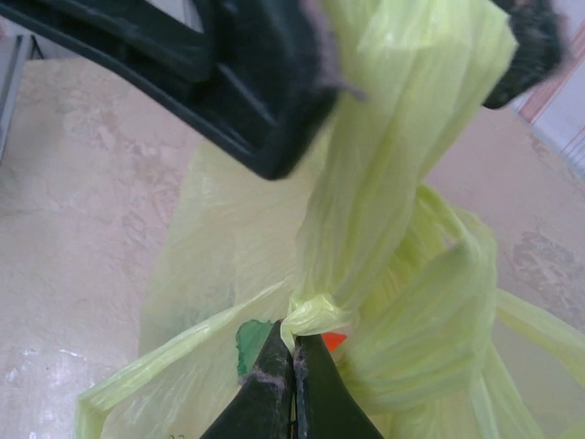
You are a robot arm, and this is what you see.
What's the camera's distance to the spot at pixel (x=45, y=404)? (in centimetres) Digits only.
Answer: 26.0
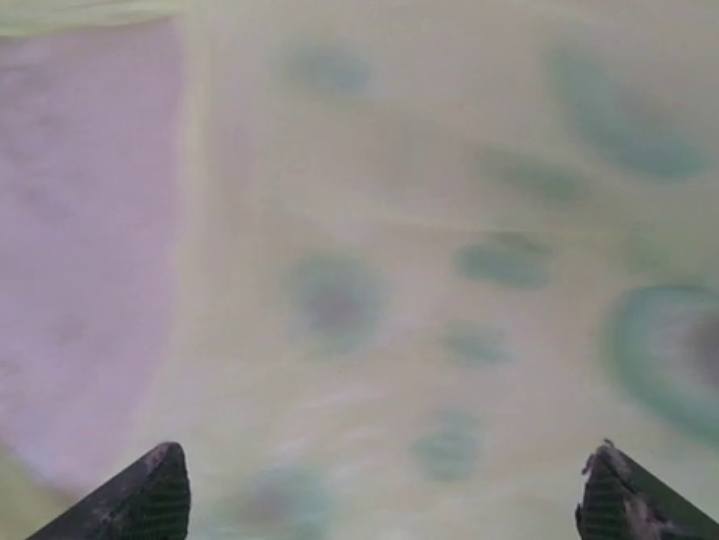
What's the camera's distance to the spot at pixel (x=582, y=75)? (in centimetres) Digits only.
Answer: 23.0
